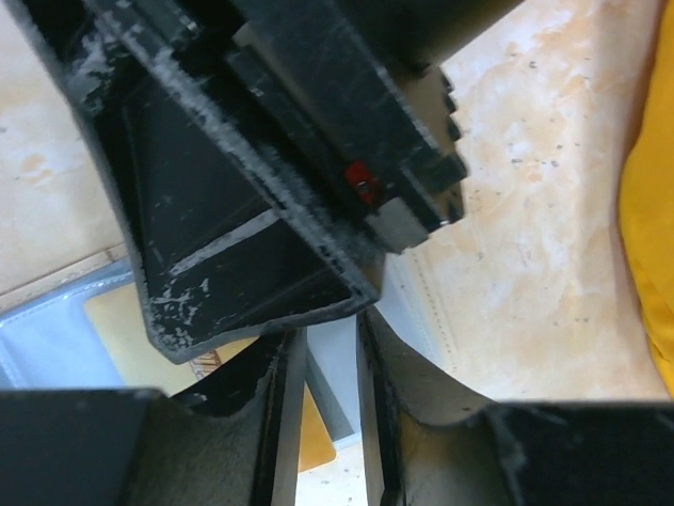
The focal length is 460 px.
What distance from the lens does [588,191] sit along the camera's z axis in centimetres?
21.2

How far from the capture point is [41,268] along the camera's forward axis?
0.14 meters

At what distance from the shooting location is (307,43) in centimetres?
6.2

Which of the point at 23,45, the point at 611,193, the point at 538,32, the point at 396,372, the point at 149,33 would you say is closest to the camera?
the point at 149,33

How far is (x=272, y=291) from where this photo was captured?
107mm

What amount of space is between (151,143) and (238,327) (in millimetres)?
47

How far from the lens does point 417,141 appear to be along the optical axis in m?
0.07

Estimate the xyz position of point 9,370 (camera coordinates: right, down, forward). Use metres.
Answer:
(-0.105, 0.038, 0.144)

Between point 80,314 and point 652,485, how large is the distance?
15.9 cm

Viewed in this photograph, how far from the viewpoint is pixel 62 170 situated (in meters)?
0.14

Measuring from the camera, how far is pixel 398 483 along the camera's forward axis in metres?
0.09

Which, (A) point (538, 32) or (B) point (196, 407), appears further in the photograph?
(A) point (538, 32)

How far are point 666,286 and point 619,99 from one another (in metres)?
0.09

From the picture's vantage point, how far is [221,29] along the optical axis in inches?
2.74

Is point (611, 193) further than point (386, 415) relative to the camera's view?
Yes

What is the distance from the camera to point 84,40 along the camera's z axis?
0.07 m

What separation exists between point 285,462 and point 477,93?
0.511ft

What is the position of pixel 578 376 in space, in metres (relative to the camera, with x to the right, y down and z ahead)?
(0.115, 0.059, 0.221)

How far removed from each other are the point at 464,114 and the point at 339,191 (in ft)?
0.41

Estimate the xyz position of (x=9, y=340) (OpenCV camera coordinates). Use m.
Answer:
(-0.104, 0.028, 0.143)

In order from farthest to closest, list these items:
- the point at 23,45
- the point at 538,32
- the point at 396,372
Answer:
1. the point at 538,32
2. the point at 23,45
3. the point at 396,372

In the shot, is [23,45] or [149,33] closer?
[149,33]

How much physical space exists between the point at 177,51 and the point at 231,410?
53 mm
